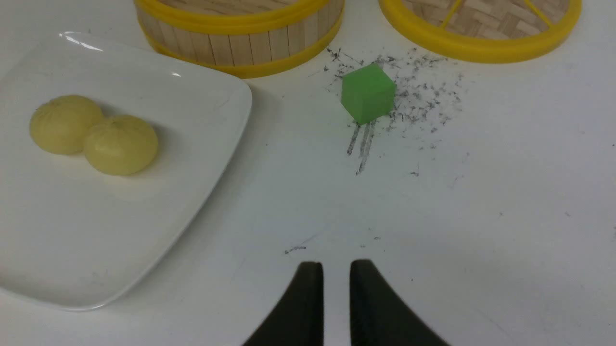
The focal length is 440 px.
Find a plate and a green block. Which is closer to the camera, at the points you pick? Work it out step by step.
Plate: at (93, 225), depth: about 33.1 cm
Green block: at (368, 88), depth: about 37.7 cm
Depths: 33.1 < 37.7
Closer: plate
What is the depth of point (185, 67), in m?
0.402
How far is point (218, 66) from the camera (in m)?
0.419
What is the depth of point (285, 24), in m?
0.397
